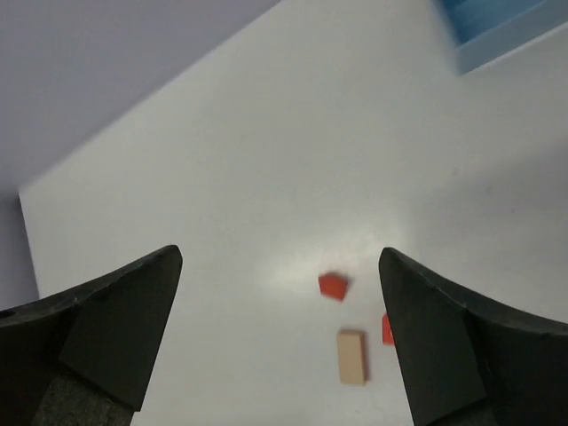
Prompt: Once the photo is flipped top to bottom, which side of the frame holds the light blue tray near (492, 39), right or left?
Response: right

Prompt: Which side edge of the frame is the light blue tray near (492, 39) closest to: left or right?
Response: right

